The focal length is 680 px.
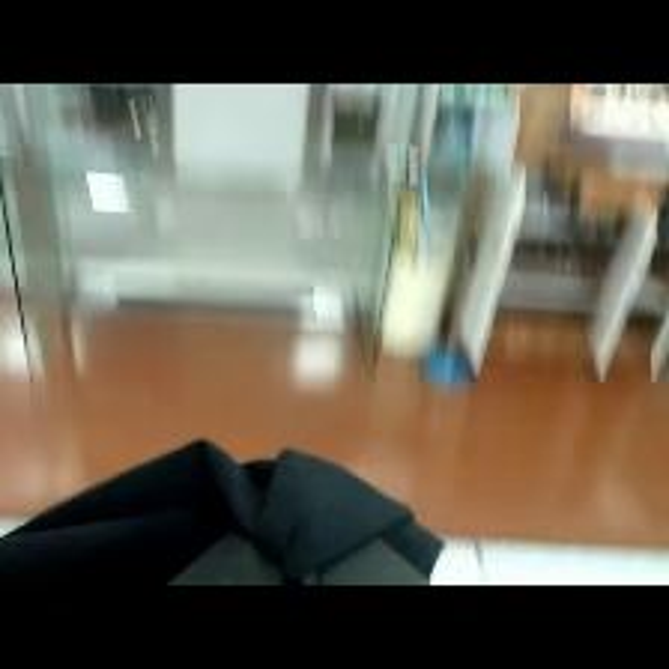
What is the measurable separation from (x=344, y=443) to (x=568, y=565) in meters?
0.28

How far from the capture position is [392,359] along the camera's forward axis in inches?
40.00

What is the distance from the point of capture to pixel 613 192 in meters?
0.92

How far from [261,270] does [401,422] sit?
0.33 meters

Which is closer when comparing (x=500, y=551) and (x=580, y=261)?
(x=500, y=551)

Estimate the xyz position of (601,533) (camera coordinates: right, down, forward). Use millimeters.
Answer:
(340, 175, 750)

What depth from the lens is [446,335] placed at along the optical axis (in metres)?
1.03

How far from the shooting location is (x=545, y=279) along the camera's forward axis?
1009 mm

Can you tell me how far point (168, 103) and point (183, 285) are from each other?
10.49 inches

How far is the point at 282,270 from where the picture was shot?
1033mm

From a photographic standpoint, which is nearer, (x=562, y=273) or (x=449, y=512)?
(x=449, y=512)

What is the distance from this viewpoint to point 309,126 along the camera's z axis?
2.989 ft

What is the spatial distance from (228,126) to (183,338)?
30.7 centimetres

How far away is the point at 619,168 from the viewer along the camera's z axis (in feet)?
2.95

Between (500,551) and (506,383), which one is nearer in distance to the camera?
(500,551)

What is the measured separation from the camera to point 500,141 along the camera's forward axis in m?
0.88

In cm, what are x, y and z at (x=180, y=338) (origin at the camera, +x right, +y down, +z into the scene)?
(-16.3, -5.0, 101.8)

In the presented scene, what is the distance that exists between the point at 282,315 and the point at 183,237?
202 millimetres

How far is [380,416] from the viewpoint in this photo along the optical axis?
894 mm

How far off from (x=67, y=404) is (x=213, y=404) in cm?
18.3

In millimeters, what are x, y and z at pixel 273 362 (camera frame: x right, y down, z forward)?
(-24, -14, 983)
